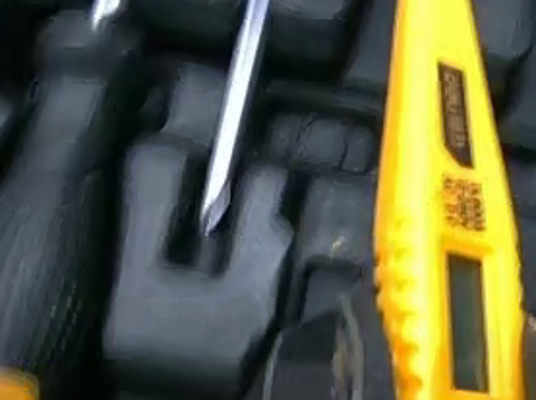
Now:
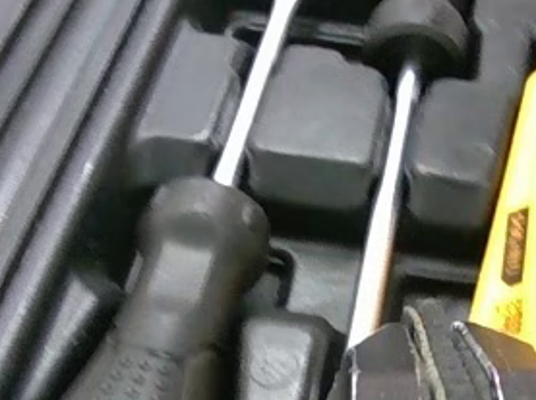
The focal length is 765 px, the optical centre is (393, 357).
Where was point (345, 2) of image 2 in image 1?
out of view
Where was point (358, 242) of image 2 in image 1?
[224, 67]
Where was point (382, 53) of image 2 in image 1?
out of view
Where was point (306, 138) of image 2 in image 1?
out of view
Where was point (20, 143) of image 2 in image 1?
out of view
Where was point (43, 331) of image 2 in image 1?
out of view
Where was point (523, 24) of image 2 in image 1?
out of view
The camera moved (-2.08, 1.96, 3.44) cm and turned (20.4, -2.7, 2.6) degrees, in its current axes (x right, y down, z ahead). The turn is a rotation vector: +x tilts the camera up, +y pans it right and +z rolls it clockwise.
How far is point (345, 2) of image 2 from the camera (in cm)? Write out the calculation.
Match in image 1: out of view, so can't triangulate
Estimated depth ≈ 16.1 cm
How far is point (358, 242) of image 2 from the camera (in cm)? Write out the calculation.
Match in image 1: (224, 67)
Lens distortion: small
Without the rotation = (224, 67) rotated by (-20.4, 2.7, -2.6) degrees = (265, 360)
Disparity in y = 360 - 242 = 118 px
Pixels from centre = 360 - 357 = 3 px
Depth = (focal length · move down - pixels from centre · move ahead) / disparity = (765 · 1.96 - 3 · 3.44) / 118 = (1499.4 - 10.32) / 118 = 1489.08 / 118 = 12.6 cm
